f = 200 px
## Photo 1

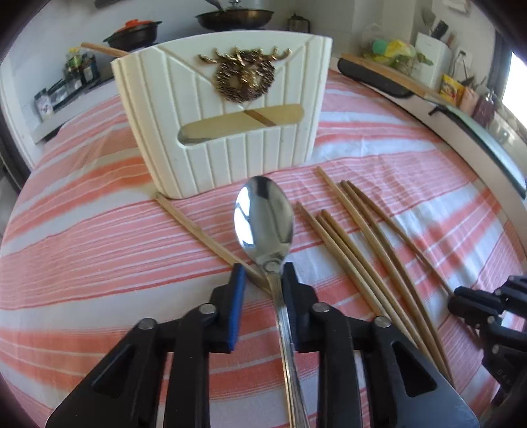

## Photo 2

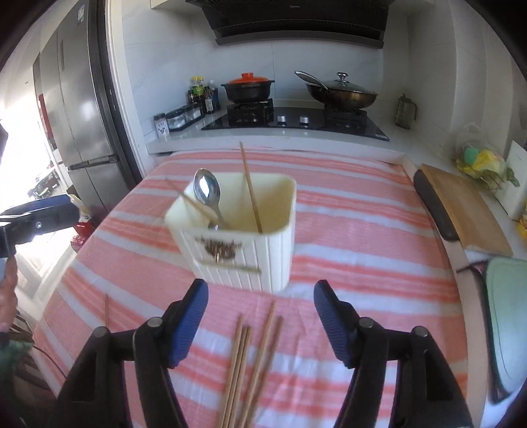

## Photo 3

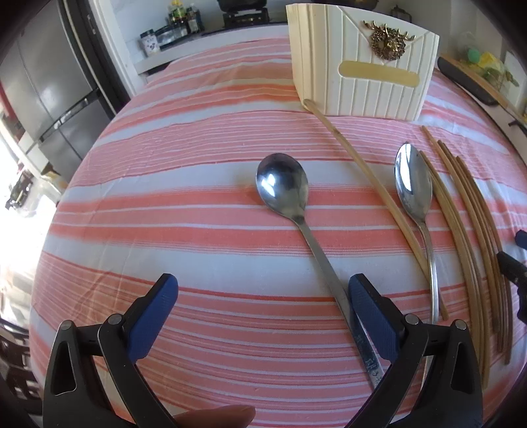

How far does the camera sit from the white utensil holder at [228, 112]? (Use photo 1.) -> approx. 12.1 cm
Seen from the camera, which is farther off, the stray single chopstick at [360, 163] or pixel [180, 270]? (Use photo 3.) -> the stray single chopstick at [360, 163]
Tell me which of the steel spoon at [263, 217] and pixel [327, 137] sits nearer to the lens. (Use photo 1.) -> the steel spoon at [263, 217]
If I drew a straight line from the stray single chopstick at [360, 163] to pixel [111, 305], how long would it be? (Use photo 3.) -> approx. 23.1 cm
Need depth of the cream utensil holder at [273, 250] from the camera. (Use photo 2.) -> approx. 22.1 cm
